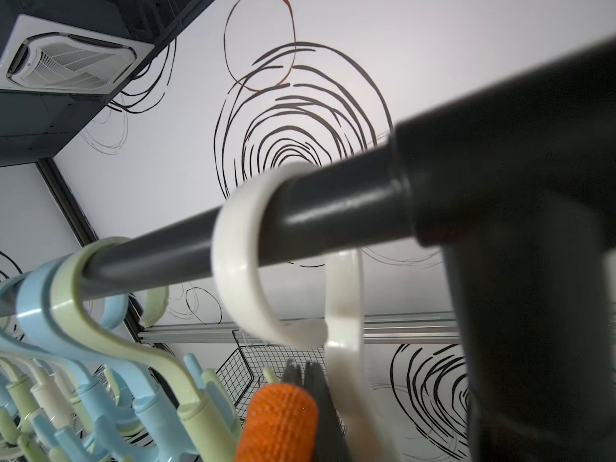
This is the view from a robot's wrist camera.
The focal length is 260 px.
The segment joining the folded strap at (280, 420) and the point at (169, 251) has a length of six centimetres.
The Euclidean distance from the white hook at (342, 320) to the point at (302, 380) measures two centimetres.
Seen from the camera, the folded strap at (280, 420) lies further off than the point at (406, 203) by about two centimetres.
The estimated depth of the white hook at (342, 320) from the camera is nine centimetres.
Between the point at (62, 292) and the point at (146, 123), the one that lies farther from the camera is the point at (146, 123).
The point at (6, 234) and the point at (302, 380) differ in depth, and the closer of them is the point at (302, 380).
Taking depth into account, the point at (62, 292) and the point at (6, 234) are eighty centimetres apart.
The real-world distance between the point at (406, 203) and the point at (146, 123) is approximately fifty-nine centimetres.
